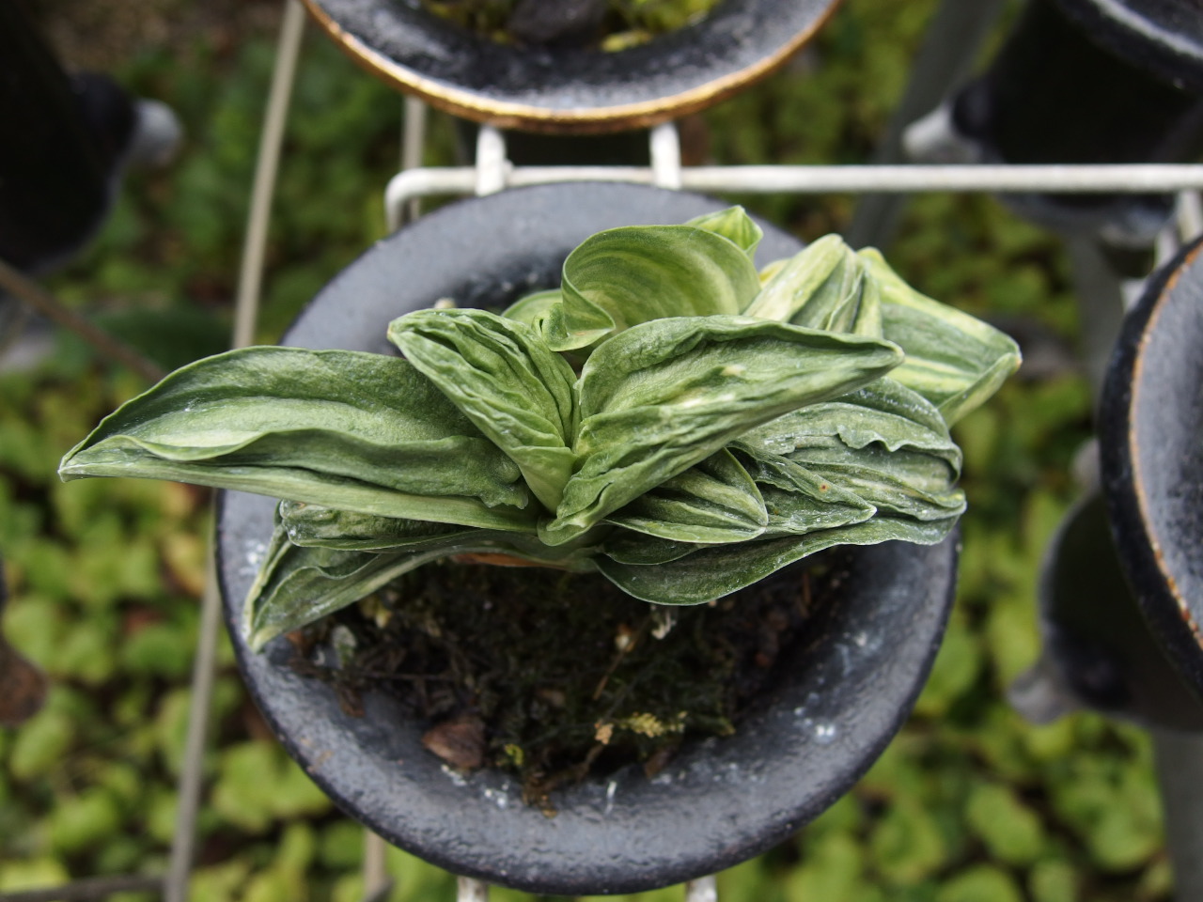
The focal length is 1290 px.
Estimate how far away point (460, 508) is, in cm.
17.5
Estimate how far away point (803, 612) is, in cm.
21.6
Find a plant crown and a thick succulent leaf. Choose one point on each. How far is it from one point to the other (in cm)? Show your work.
Plant crown: at (586, 424), depth ≈ 17.2 cm
Thick succulent leaf: at (312, 438), depth ≈ 16.0 cm
Offset across the image ≈ 3.4 cm
Depth offset = 17.2 - 16.0 = 1.2 cm
Distance = sqrt(offset across the image^2 + depth offset^2) = sqrt(3.4^2 + 1.2^2) = 3.6 cm
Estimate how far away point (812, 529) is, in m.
0.176
